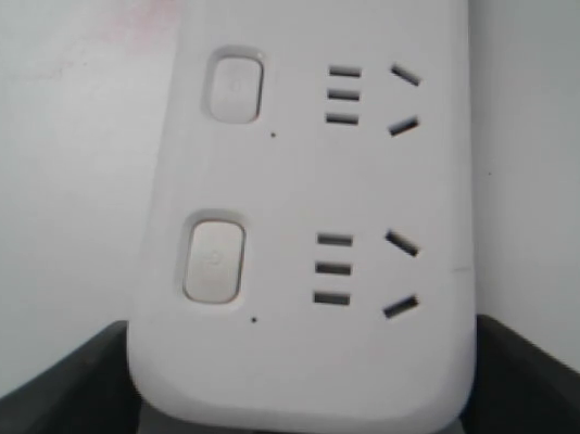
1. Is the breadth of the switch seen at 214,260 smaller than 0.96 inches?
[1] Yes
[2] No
1
